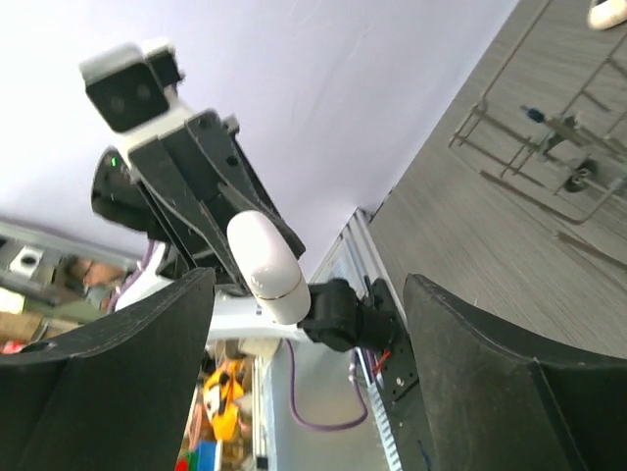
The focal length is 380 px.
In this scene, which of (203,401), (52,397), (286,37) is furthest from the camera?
(203,401)

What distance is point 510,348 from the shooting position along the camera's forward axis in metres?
0.073

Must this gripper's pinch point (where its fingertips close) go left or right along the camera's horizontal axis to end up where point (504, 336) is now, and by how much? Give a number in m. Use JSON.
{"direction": "right", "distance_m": 0.043}

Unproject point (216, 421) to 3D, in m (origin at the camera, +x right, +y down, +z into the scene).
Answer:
(-0.665, 1.250, 2.559)

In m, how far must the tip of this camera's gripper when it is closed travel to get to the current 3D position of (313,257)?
0.740

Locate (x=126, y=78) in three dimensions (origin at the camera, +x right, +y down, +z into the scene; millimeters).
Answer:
(-114, -95, 231)

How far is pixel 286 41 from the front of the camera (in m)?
0.620

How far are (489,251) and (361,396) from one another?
11.97 inches

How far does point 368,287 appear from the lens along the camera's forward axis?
0.670m

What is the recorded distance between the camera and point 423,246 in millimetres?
587

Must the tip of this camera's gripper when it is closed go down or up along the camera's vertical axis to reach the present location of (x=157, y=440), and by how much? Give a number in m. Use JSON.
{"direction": "down", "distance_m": 0.033}

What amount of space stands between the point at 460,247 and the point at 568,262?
0.492 feet

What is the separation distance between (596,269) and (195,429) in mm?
2912

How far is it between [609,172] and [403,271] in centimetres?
31.1

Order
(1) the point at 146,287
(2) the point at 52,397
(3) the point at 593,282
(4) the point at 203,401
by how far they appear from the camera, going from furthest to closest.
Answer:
(4) the point at 203,401 > (1) the point at 146,287 > (3) the point at 593,282 > (2) the point at 52,397

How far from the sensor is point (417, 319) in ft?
0.410

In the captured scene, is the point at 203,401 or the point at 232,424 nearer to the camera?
the point at 232,424

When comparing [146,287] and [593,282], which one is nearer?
[593,282]

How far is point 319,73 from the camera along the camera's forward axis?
656mm

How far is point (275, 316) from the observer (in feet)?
0.532

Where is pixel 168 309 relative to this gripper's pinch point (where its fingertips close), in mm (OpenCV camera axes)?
(-36, 2, -49)

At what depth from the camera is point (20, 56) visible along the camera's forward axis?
0.577 meters

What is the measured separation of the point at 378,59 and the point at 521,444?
68.3 cm

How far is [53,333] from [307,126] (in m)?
3.596

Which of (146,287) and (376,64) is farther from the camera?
(376,64)

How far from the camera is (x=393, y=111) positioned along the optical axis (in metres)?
0.712

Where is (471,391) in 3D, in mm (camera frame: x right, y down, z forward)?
(34, 34, 82)
